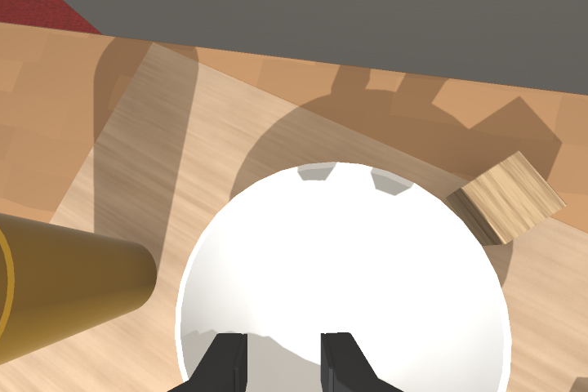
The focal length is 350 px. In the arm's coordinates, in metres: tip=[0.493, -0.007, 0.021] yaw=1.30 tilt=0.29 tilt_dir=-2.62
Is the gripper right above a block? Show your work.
Block: pixel (505, 201)
Spot straight below the gripper: (317, 312)
Offset right in the image ~ 0.100 m
Offset up in the image ~ 0.060 m
Image right, in the arm's axes = (cos(yaw), sin(yaw)) = (cos(1.30), sin(1.30)) = (0.267, 0.964)
Image up, in the arm's axes = (-sin(yaw), cos(yaw)) = (-0.964, 0.267)
Move = offset right * image right + offset up * image up = 0.100 * (0.267, 0.964) + 0.060 * (-0.964, 0.267) = (-0.031, 0.112) m
Target = tip + move = (0.493, -0.007) + (-0.031, 0.112) = (0.462, 0.105) m
Distance to move = sqrt((-0.031)**2 + 0.112**2) = 0.116 m
Lined up (within 0.02 m)? 0.116 >= 0.02, so no
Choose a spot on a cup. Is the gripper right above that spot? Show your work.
Cup: pixel (41, 286)
Spot straight below the gripper: (317, 312)
Offset right in the image ~ -0.102 m
Offset up in the image ~ 0.023 m
Image right, in the arm's axes = (cos(yaw), sin(yaw)) = (cos(1.30), sin(1.30)) = (0.267, 0.964)
Image up, in the arm's axes = (-sin(yaw), cos(yaw)) = (-0.964, 0.267)
Move = offset right * image right + offset up * image up = -0.102 * (0.267, 0.964) + 0.023 * (-0.964, 0.267) = (-0.049, -0.092) m
Target = tip + move = (0.493, -0.007) + (-0.049, -0.092) = (0.444, -0.099) m
Distance to move = sqrt((-0.049)**2 + (-0.092)**2) = 0.104 m
Lined up (within 0.02 m)? 0.104 >= 0.02, so no
